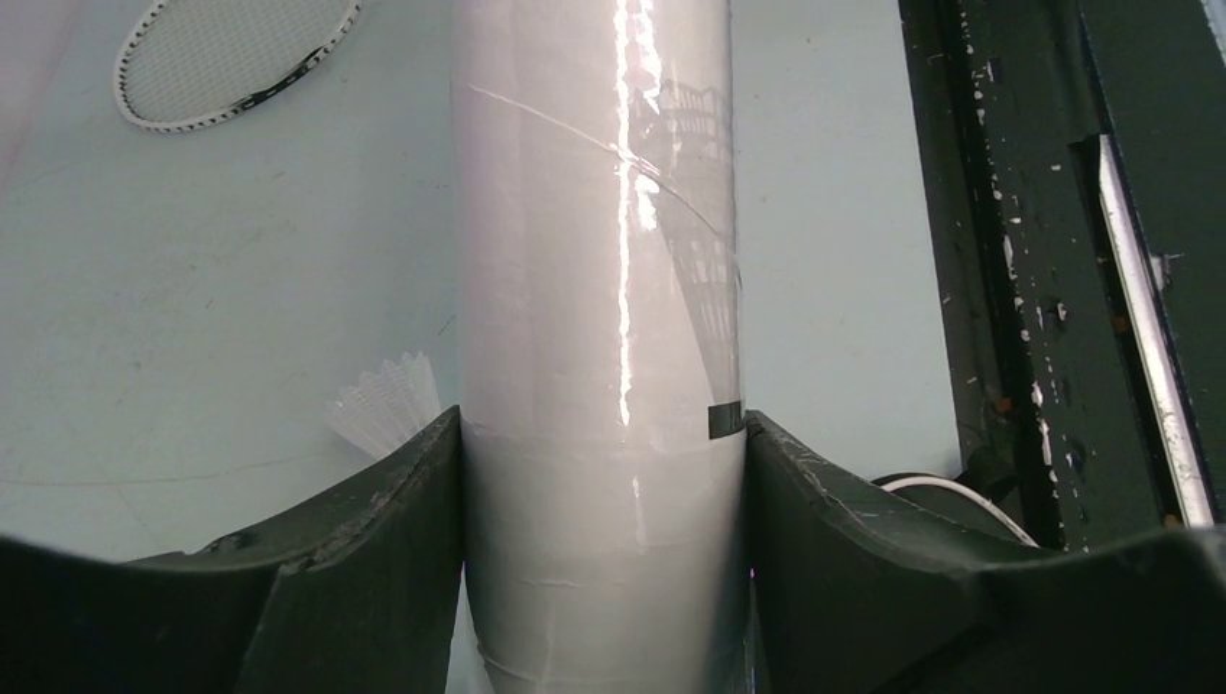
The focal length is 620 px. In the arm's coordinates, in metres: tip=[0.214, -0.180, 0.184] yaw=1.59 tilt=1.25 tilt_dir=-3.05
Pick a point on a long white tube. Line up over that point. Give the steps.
Long white tube: pixel (602, 411)
Spot straight below the gripper: (609, 423)
Offset right in the picture ≈ 0.009 m
Offset up in the picture ≈ -0.008 m
Picture right, in the arm's axes = (cos(yaw), sin(yaw)) = (cos(1.59), sin(1.59)) = (-0.019, 1.000)
Picture up, in the arm's axes = (-sin(yaw), cos(yaw)) = (-1.000, -0.019)
Move = offset right · picture right + offset up · picture up = 0.009 · (-0.019, 1.000) + (-0.008) · (-1.000, -0.019) = (0.008, 0.009) m
Target = tip + move = (0.214, -0.180) + (0.008, 0.009) = (0.222, -0.171) m
Distance to move = √(0.008² + 0.009²) = 0.012 m
Lined up to begin with (within 0.02 m)? 0.012 < 0.02, so yes
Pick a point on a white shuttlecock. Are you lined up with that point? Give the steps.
White shuttlecock: pixel (385, 411)
Spot straight below the gripper: (609, 423)
Offset right in the picture ≈ -0.170 m
Offset up in the picture ≈ 0.057 m
Picture right, in the arm's axes = (cos(yaw), sin(yaw)) = (cos(1.59), sin(1.59)) = (-0.019, 1.000)
Picture up, in the arm's axes = (-sin(yaw), cos(yaw)) = (-1.000, -0.019)
Move = offset right · picture right + offset up · picture up = -0.170 · (-0.019, 1.000) + 0.057 · (-1.000, -0.019) = (-0.054, -0.171) m
Target = tip + move = (0.214, -0.180) + (-0.054, -0.171) = (0.160, -0.351) m
Distance to move = √((-0.054)² + (-0.171)²) = 0.179 m
Lined up (within 0.02 m)? 0.179 ≥ 0.02, so no
